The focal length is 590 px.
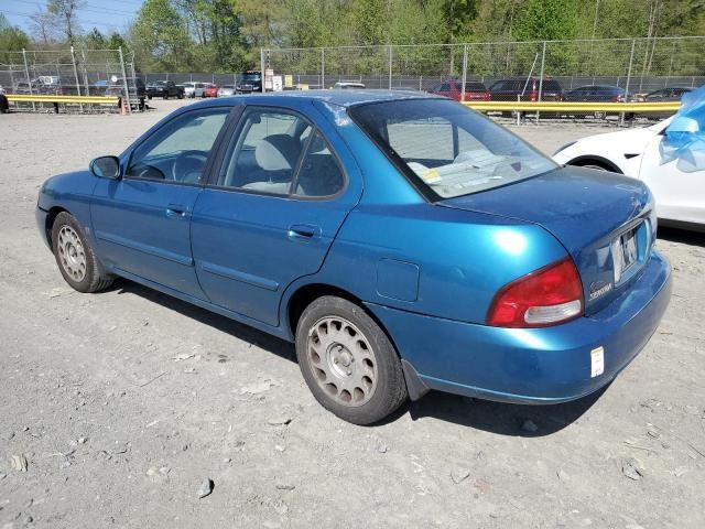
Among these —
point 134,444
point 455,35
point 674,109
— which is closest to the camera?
point 134,444

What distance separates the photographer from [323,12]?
57.6 metres

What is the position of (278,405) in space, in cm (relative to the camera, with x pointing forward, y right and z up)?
(328, -42, -79)

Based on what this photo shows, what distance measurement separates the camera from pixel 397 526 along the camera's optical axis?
2391 millimetres

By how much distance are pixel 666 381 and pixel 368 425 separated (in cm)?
180

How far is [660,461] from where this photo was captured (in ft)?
8.96

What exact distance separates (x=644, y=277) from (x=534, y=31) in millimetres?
40949

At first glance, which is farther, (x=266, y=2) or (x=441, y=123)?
(x=266, y=2)

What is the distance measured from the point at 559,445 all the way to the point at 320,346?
1290 mm

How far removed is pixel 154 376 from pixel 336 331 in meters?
1.35

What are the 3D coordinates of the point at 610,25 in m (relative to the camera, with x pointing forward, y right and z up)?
(44.28, 19.53, 18.04)

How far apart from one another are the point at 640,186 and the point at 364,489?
2182 millimetres

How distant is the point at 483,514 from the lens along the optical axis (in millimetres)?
2443

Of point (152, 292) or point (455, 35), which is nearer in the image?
point (152, 292)

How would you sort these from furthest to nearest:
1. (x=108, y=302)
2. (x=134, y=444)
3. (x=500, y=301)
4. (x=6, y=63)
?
(x=6, y=63) → (x=108, y=302) → (x=134, y=444) → (x=500, y=301)

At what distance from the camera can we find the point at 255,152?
136 inches

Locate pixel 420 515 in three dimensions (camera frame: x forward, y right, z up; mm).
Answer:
(2447, 283, -1047)

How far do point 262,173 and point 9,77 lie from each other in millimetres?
35333

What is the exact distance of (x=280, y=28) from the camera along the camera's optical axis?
6234 centimetres

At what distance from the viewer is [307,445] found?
2.93 metres

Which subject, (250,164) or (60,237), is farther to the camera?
(60,237)

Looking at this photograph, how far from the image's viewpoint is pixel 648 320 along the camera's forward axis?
9.25 ft

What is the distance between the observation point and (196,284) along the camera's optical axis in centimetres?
372
